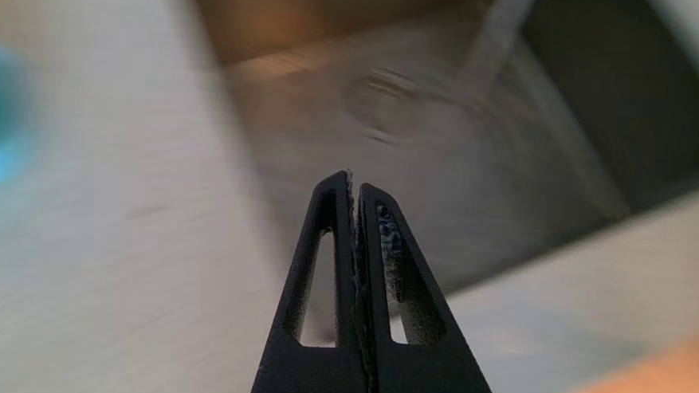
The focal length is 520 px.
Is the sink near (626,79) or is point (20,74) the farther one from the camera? The sink near (626,79)
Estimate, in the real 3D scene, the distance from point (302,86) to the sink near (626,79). 16.4 inches
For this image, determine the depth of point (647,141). 26.8 inches
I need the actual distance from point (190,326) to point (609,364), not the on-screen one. 12.8 inches
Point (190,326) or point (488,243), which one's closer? Point (190,326)
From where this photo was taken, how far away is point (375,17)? 29.7 inches
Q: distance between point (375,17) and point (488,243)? 13.9 inches
